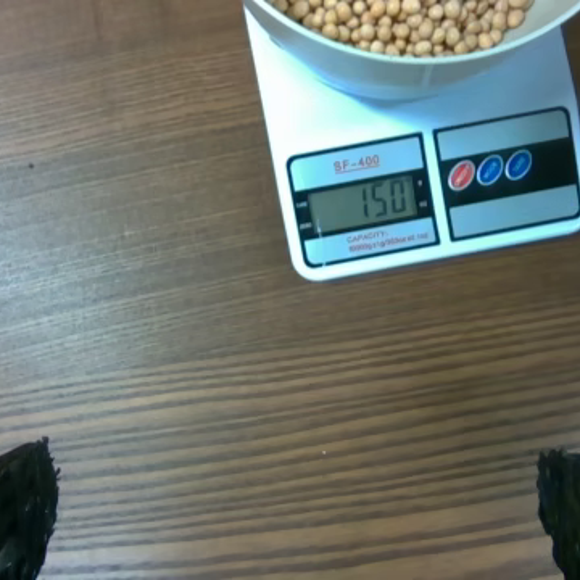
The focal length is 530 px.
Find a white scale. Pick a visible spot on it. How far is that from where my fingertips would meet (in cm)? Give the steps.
Where the fingertips would meet: pixel (305, 476), depth ≈ 9.5 cm
White scale: pixel (443, 176), depth ≈ 25.6 cm
Ahead = object depth − fingertip depth = 25.6 − 9.5 = 16.1 cm
Right of the fingertips ≈ 6.6 cm
Down from the fingertips ≈ -9.0 cm
Distance = √(ahead² + right² + down²) = √(16.1² + 6.6² + (-9.0)²) = 19.6 cm
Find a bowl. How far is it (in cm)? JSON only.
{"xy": [368, 74], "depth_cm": 19.3}
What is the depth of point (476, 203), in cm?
25.8
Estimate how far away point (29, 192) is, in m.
0.278
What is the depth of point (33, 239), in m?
0.277
